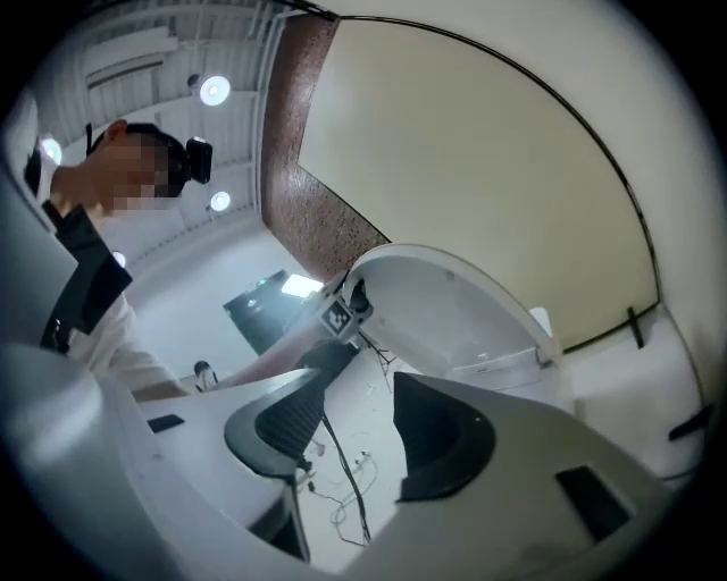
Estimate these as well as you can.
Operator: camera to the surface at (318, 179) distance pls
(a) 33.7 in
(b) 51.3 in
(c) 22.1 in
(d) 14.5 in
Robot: a
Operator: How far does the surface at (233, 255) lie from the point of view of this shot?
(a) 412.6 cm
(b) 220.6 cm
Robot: a
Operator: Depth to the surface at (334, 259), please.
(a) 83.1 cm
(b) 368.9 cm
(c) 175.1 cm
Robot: b
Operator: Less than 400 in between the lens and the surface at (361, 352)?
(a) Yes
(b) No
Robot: a
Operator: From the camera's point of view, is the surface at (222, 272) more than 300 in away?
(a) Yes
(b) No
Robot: b
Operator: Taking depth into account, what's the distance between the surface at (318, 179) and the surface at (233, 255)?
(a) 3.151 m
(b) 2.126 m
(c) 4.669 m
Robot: c
